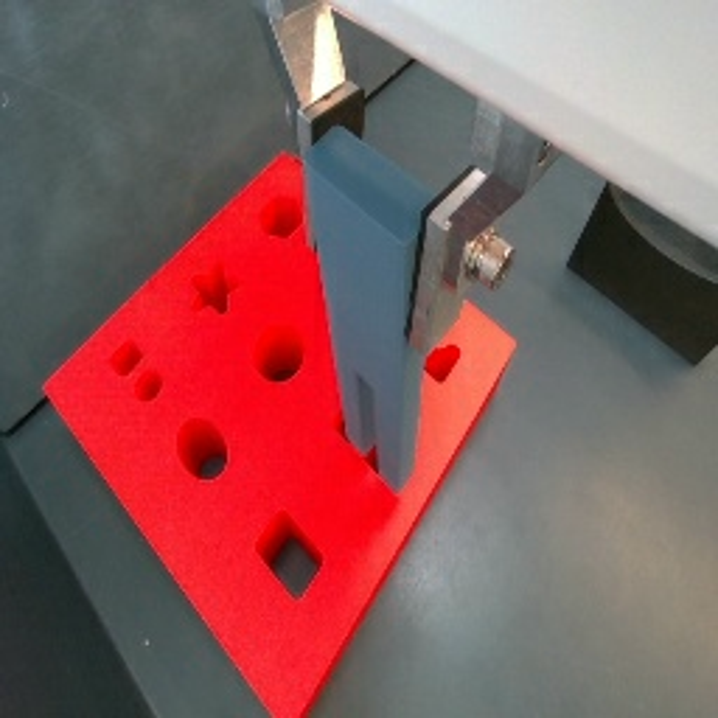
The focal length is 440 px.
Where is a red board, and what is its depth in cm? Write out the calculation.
Location: (222, 354)
Edges: (149, 283), (405, 539)
Span in pixels = √((405 - 149)² + (539 - 283)²) = 362 px
True span ≈ 22.4 cm
Depth = focal length × true span / span in pixels = 440 × 22.4 / 362 = 27.2 cm
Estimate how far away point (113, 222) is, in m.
0.346
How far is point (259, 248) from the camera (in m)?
0.334
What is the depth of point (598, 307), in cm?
37.5
